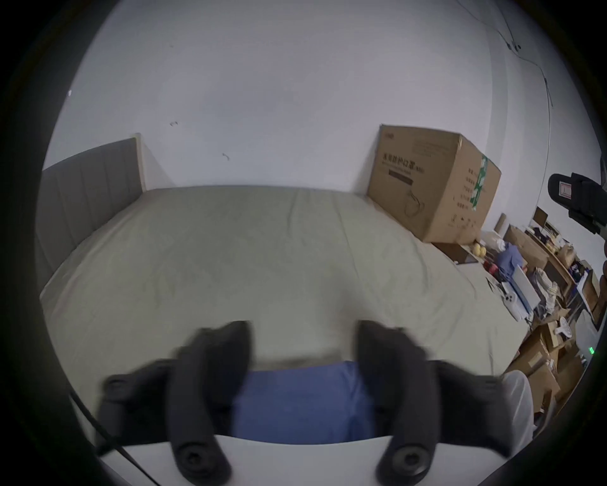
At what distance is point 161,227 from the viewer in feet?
1.649

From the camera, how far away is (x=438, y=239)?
693 mm

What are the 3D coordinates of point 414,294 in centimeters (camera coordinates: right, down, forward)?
(29.3, 13.5, 40.7)

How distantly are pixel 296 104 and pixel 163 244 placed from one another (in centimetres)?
92.2

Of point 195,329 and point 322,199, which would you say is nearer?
point 195,329

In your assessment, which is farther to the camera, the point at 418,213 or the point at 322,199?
the point at 322,199

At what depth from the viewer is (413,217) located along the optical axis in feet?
2.452

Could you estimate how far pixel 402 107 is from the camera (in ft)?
2.728

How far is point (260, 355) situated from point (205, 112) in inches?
43.93

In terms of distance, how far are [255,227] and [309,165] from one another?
2.037 feet

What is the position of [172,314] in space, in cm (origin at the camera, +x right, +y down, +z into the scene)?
(-25.3, 13.6, 26.7)

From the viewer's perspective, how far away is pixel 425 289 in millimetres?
427

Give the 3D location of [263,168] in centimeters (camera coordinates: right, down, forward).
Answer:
(-23.5, -43.6, 96.6)

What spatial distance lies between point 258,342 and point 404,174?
0.948 m

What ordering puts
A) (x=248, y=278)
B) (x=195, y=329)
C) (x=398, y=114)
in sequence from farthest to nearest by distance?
(x=398, y=114), (x=248, y=278), (x=195, y=329)

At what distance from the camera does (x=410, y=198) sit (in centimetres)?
76.1

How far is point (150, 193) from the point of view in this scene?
2.557 feet

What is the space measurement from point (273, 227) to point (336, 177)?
677 mm

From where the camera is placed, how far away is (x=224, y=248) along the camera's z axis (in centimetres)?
45.9

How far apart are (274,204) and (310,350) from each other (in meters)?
0.621

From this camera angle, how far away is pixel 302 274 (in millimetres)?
424

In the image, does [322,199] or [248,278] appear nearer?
[248,278]

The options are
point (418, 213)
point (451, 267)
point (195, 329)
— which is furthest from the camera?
point (418, 213)
